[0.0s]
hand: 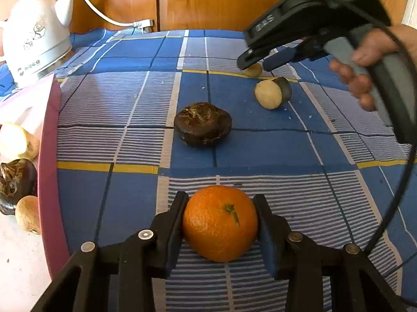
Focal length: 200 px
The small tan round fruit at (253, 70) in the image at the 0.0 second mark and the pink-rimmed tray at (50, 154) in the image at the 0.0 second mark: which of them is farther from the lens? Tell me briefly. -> The small tan round fruit is more distant.
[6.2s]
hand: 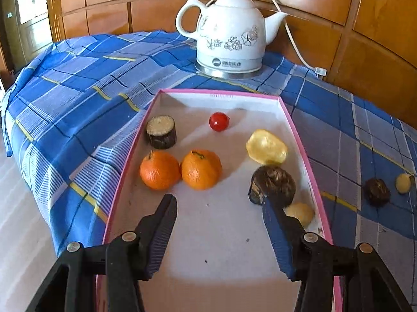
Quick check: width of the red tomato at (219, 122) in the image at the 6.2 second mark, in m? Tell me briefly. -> It's about 0.027 m across.
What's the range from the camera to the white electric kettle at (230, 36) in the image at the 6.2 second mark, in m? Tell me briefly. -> Looks like 0.325 m.
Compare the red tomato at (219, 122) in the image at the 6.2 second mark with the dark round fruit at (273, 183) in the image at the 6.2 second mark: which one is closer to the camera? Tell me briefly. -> The dark round fruit is the nearer one.
